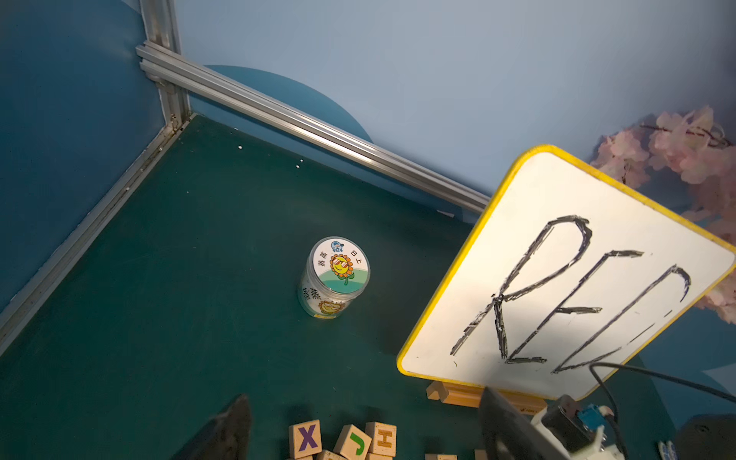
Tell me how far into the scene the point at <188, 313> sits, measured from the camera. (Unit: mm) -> 313 millimeters
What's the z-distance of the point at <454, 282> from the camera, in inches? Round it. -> 11 inches
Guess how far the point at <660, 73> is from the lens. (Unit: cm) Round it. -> 39 centimeters
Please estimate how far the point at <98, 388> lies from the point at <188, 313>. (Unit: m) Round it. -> 0.09 meters
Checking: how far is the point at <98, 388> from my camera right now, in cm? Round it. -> 25 centimeters
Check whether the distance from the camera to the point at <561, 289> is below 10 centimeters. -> no
